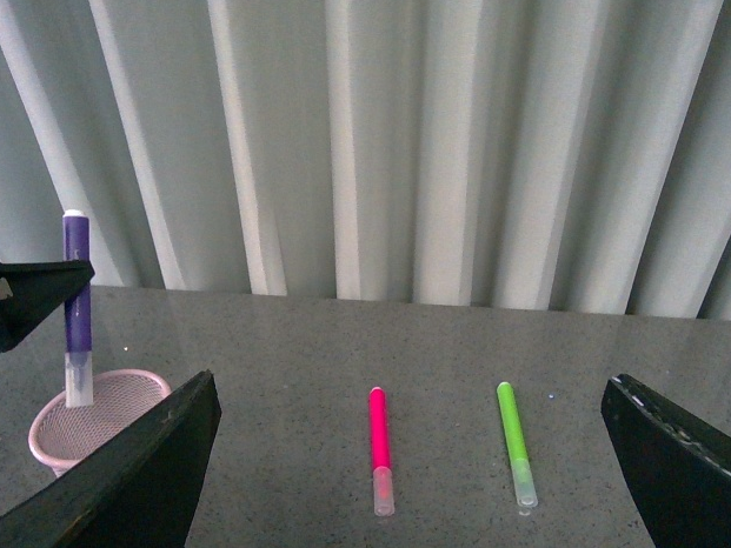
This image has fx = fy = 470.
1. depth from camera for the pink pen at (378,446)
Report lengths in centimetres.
40.9
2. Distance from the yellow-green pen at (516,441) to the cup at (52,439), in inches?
14.3
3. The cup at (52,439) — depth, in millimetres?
319
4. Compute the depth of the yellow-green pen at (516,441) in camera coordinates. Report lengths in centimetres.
41.0
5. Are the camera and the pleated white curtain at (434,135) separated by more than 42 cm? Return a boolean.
True
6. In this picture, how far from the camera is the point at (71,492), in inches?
2.5
